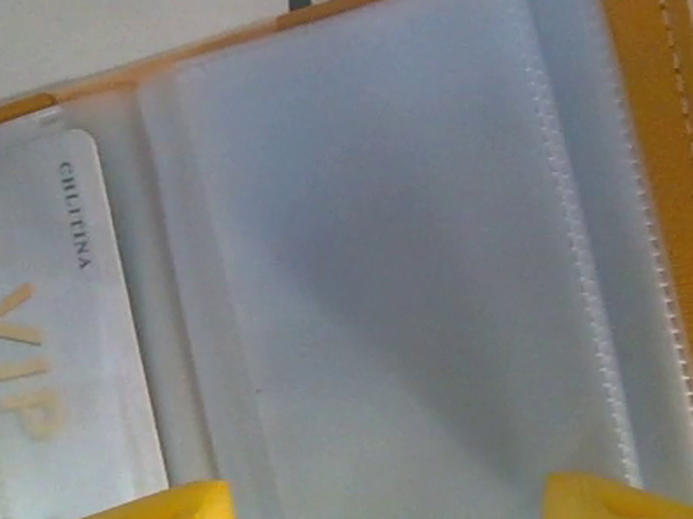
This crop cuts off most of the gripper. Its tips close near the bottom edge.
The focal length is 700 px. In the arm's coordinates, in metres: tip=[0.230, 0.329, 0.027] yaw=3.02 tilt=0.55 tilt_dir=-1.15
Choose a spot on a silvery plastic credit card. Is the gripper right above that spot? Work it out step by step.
Silvery plastic credit card: at (13, 407)
Where the gripper would land: (400, 498)
Error right in the image ≈ -0.069 m
Error up in the image ≈ 0.011 m
Image right, in the arm's axes = (cos(yaw), sin(yaw)) = (cos(3.02), sin(3.02)) = (-0.993, 0.121)
Image up, in the arm's axes = (-sin(yaw), cos(yaw)) = (-0.121, -0.993)
Move = error right * image right + error up * image up = -0.069 * (-0.993, 0.121) + 0.011 * (-0.121, -0.993) = (0.067, -0.019) m
New position = tip + move = (0.230, 0.329) + (0.067, -0.019) = (0.297, 0.310) m
Distance to move = sqrt(0.067^2 + (-0.019)^2) = 0.070 m
Lined up (within 0.02 m)? 0.070 >= 0.02, so no
